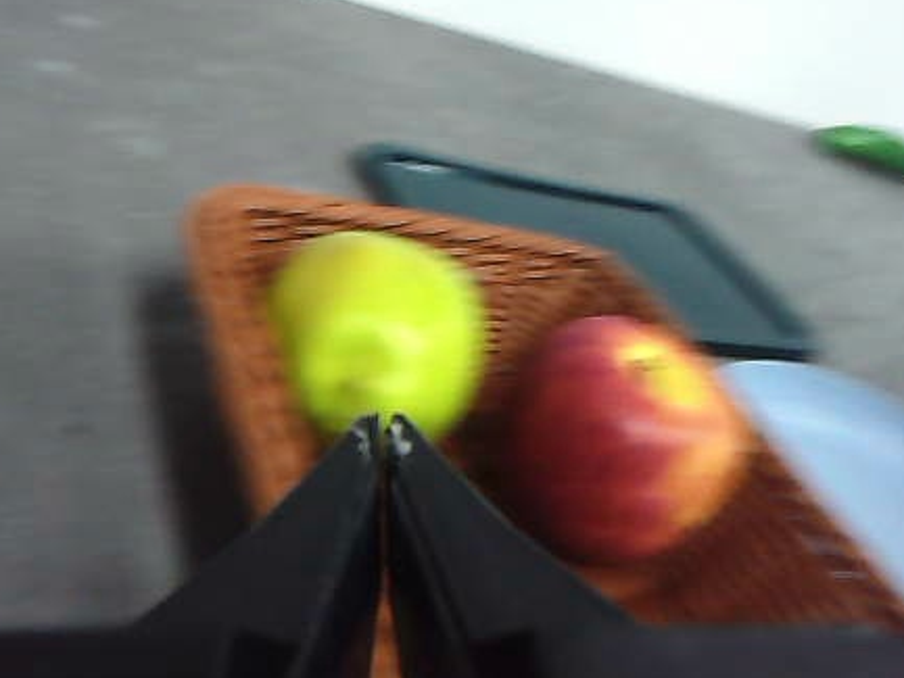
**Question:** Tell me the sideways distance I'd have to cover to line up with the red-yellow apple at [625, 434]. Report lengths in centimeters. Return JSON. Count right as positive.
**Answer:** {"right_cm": 7.1}

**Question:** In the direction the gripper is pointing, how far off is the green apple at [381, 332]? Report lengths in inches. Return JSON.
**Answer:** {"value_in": 4.9}

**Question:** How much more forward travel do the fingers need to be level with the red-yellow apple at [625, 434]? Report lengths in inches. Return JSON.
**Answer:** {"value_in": 5.0}

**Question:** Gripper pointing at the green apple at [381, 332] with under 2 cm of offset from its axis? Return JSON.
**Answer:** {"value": false}

